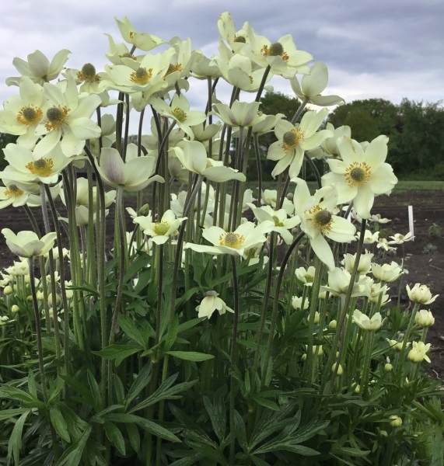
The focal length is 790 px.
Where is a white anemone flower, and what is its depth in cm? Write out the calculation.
Location: (321, 220)
Edge pixels: (302, 179), (333, 268)
Size in pixels = √((333 - 302)² + (268 - 179)²) = 94 px
True size ≈ 6.9 cm
Distance = focal length × true size / size in pixels = 790 × 6.9 / 94 = 58.0 cm
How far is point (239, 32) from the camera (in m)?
0.726
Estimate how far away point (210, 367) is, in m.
0.675
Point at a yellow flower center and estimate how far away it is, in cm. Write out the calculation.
Location: (320, 218)
Edge pixels: (312, 206), (329, 231)
Size in pixels = √((329 - 312)² + (231 - 206)²) = 30 px
True size ≈ 2.1 cm
Distance = focal length × true size / size in pixels = 790 × 2.1 / 30 = 55.3 cm
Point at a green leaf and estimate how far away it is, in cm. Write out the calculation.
Location: (165, 393)
Edge pixels: (128, 412), (197, 380)
Size in pixels = √((197 - 128)² + (412 - 380)²) = 76 px
True size ≈ 5.7 cm
Distance = focal length × true size / size in pixels = 790 × 5.7 / 76 = 59.2 cm
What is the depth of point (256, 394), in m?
0.619
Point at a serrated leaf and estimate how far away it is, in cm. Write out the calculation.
Location: (190, 356)
Edge pixels: (166, 352), (213, 357)
Size in pixels = √((213 - 166)² + (357 - 352)²) = 47 px
True size ≈ 3.6 cm
Distance = focal length × true size / size in pixels = 790 × 3.6 / 47 = 60.5 cm
